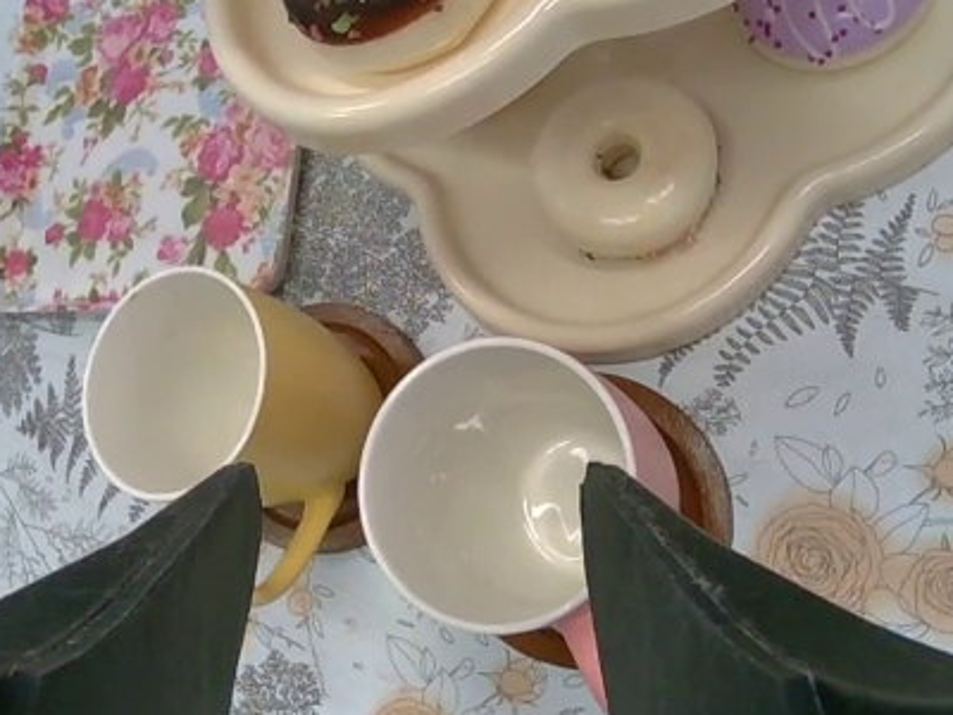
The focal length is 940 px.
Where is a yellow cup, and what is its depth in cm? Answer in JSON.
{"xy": [213, 377], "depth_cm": 36.7}
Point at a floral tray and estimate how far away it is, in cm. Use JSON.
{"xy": [132, 170], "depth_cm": 50.3}
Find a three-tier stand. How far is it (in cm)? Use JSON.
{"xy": [599, 8], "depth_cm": 22.9}
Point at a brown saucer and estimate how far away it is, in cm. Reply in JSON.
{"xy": [704, 485], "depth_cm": 32.9}
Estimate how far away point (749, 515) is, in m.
0.330
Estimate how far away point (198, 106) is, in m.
0.490
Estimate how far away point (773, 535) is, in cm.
32.6
